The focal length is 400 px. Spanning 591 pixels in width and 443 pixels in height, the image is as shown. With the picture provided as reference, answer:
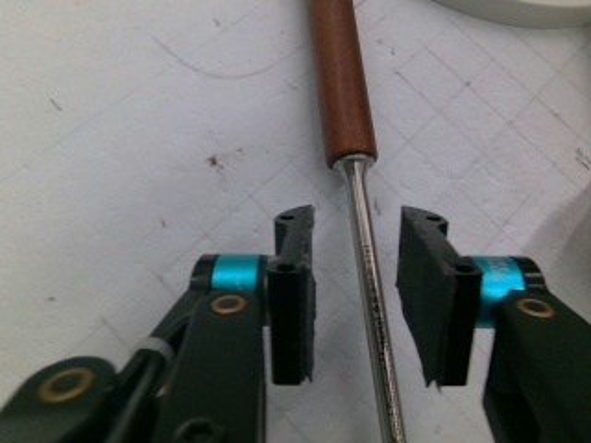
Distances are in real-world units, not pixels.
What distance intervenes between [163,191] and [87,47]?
2.49 inches

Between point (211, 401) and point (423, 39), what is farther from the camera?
point (423, 39)

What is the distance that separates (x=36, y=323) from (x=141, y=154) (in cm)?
6.1

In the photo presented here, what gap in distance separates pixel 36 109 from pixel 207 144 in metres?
0.059

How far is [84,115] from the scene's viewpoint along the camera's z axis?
0.142 meters

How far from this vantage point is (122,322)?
0.125m

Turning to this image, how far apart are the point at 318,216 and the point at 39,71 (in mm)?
111

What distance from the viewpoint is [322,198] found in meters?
0.141

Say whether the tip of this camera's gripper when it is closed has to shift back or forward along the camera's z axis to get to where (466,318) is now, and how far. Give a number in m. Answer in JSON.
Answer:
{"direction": "back", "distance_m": 0.043}

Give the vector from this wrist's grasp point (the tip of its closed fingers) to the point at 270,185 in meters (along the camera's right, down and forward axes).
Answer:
(-0.025, -0.020, 0.028)

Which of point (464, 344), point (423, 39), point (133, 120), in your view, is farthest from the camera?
point (423, 39)

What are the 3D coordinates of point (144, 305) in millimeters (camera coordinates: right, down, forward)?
(-46, 26, 127)

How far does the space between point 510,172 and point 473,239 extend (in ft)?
0.108

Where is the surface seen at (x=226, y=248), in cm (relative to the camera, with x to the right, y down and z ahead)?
(-2.3, 0.9, 13.4)

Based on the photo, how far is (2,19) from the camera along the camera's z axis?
0.490 feet

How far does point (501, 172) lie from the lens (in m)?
0.151

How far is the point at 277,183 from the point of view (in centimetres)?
14.1

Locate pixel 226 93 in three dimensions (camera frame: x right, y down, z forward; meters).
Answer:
(-0.025, -0.047, 0.149)

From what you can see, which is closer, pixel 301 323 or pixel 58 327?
pixel 301 323

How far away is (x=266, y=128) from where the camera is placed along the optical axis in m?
0.147

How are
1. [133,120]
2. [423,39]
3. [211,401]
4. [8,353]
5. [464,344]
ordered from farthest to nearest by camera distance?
[423,39], [133,120], [8,353], [464,344], [211,401]

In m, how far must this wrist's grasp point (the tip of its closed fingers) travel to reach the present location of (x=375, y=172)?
0.044

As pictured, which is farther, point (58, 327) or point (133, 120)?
point (133, 120)

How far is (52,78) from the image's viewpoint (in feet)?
0.475

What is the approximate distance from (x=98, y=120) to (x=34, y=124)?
0.021 metres

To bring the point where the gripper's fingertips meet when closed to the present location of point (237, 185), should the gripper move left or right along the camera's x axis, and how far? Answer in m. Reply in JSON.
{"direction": "left", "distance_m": 0.036}

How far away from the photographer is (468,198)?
0.147 metres
